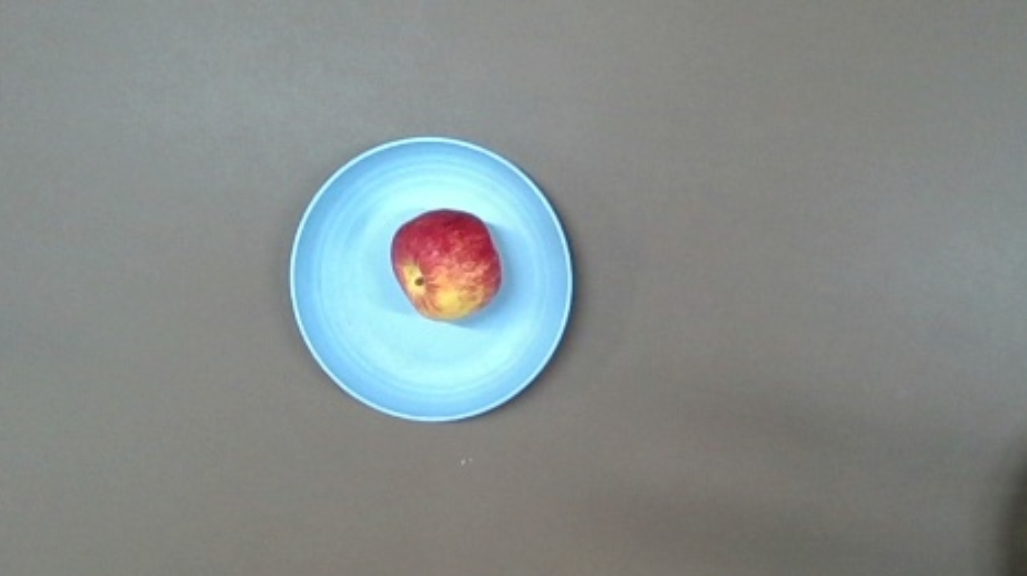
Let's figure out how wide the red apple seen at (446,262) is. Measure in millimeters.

67

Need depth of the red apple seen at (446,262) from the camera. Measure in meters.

0.550

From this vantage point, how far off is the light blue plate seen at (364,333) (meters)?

0.625

